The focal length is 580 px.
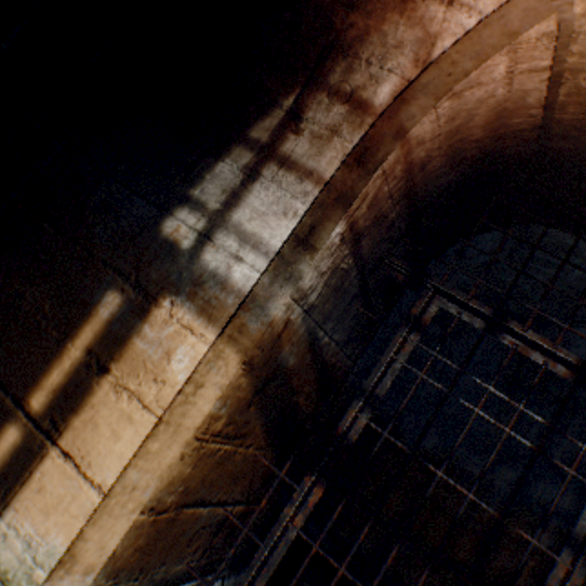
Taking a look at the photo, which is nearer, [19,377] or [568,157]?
[19,377]

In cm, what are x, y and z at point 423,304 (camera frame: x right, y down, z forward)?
(67, 3, 305)

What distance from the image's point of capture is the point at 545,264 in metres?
4.38

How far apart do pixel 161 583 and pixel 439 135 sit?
2425 mm

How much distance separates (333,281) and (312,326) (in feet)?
0.80

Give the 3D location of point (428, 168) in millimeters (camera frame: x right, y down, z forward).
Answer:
(653, -622, 2757)

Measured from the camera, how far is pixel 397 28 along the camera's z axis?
2.26 m

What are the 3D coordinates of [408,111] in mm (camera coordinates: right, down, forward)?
(479, -767, 2338)

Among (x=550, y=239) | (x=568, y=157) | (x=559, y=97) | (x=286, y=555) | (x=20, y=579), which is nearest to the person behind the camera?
(x=20, y=579)

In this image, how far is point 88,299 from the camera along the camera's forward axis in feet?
8.26

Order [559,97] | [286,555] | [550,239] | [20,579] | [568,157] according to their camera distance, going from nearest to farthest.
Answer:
[20,579], [559,97], [568,157], [550,239], [286,555]

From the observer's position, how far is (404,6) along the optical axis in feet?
7.29

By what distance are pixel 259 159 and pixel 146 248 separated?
623mm

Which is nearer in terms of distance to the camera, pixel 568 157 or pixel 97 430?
pixel 97 430

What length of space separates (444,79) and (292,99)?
0.66m

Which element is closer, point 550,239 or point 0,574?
point 0,574

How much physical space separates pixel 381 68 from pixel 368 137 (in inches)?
11.8

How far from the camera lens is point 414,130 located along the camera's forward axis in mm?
2418

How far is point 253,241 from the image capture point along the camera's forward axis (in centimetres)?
238

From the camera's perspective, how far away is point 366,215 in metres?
2.61

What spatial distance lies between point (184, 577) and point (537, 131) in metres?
2.82

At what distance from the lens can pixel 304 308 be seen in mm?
2595

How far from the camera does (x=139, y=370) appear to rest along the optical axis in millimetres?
2354
